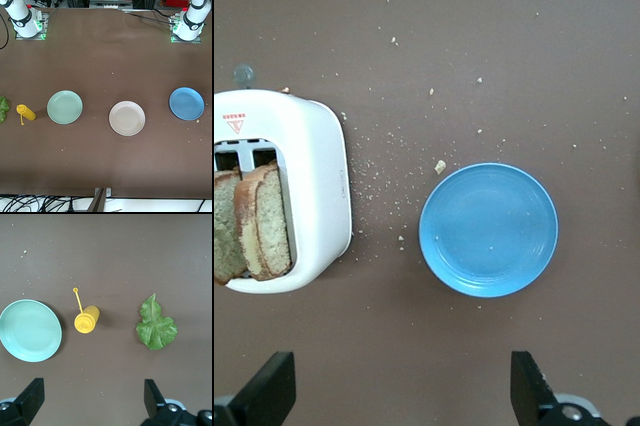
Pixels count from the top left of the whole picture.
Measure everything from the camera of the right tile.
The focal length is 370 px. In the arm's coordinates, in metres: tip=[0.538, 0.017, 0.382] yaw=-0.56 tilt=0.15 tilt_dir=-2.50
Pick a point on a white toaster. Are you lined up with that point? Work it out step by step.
White toaster: at (316, 179)
Where the gripper would land: (433, 206)
Gap right in the image ≈ -0.124 m
Gap up in the image ≈ 0.055 m
Image right, in the arm's axes = (cos(yaw), sin(yaw)) = (cos(-0.56), sin(-0.56)) = (0.847, -0.531)
Image up, in the arm's axes = (-sin(yaw), cos(yaw)) = (0.531, 0.847)
Move = gap right × image right + gap up × image up = -0.124 × (0.847, -0.531) + 0.055 × (0.531, 0.847) = (-0.076, 0.112) m
Goal = tip + move = (0.538, 0.017) + (-0.076, 0.112) = (0.462, 0.129) m
Distance to move = √((-0.076)² + 0.112²) = 0.135 m
Lined up (within 0.02 m)? 0.135 ≥ 0.02, so no
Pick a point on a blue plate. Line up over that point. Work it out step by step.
Blue plate: at (488, 228)
Where the gripper would land: (433, 206)
Gap right in the image ≈ 0.081 m
Gap up in the image ≈ -0.037 m
Image right, in the arm's axes = (cos(yaw), sin(yaw)) = (cos(-0.56), sin(-0.56)) = (0.847, -0.531)
Image up, in the arm's axes = (-sin(yaw), cos(yaw)) = (0.531, 0.847)
Move = gap right × image right + gap up × image up = 0.081 × (0.847, -0.531) + (-0.037) × (0.531, 0.847) = (0.049, -0.074) m
Goal = tip + move = (0.538, 0.017) + (0.049, -0.074) = (0.587, -0.057) m
Distance to move = √(0.049² + (-0.074)²) = 0.089 m
Lined up before the move (within 0.02 m)? 0.089 ≥ 0.02, so no
